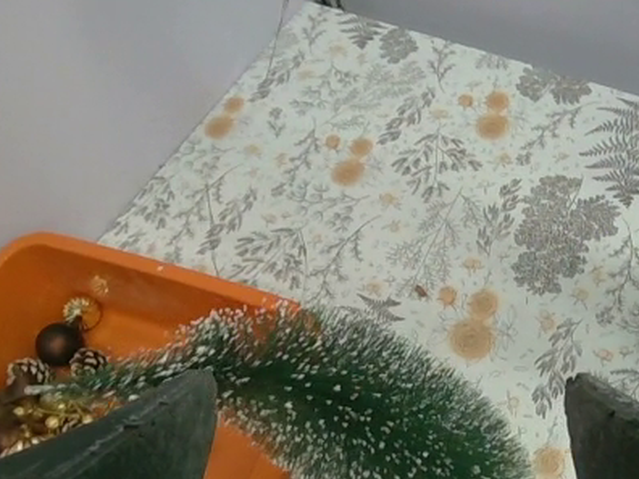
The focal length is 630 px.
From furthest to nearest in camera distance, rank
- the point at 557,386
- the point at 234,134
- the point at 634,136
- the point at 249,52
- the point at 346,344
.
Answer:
1. the point at 249,52
2. the point at 234,134
3. the point at 634,136
4. the point at 557,386
5. the point at 346,344

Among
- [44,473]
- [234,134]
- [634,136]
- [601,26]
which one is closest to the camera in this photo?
[44,473]

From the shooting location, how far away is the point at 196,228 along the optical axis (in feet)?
2.57

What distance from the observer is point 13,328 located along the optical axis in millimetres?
691

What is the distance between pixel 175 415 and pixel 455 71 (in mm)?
766

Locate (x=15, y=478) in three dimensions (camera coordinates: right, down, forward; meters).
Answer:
(-0.040, 0.031, 0.084)

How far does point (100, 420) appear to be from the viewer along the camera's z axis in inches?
4.35

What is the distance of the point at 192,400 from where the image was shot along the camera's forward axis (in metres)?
0.14

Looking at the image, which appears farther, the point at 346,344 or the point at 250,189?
the point at 250,189

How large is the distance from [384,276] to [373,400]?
0.40m

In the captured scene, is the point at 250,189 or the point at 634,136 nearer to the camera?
the point at 634,136

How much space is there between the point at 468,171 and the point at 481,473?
44.4 centimetres

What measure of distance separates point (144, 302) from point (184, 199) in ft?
0.58

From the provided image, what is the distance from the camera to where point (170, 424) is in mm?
121

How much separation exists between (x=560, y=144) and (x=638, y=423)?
671 millimetres

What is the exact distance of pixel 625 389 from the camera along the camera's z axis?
54.6 centimetres

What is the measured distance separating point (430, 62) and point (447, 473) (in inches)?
24.86

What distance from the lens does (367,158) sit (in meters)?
0.78

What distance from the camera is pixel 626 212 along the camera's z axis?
64.6cm

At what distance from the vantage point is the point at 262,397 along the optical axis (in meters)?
0.27

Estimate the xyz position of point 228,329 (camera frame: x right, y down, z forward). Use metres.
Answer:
(-0.039, 0.039, 0.275)

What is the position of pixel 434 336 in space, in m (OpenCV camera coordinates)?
(0.117, 0.098, 0.626)

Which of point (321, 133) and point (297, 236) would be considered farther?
point (321, 133)
